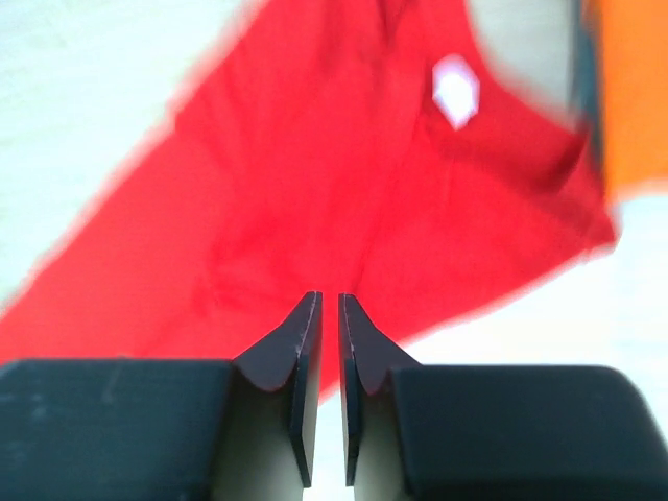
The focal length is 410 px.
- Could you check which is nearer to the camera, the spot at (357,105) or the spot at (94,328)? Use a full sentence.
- Of the spot at (357,105) and the spot at (94,328), nearest the camera position is the spot at (357,105).
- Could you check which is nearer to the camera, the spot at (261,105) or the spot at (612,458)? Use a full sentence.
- Of the spot at (261,105) and the spot at (612,458), nearest the camera position is the spot at (612,458).
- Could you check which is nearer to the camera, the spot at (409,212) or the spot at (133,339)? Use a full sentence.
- Of the spot at (409,212) and the spot at (133,339), nearest the camera position is the spot at (409,212).
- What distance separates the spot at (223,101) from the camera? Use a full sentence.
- From the viewpoint of this photo, the spot at (223,101) is 28.5 centimetres away.
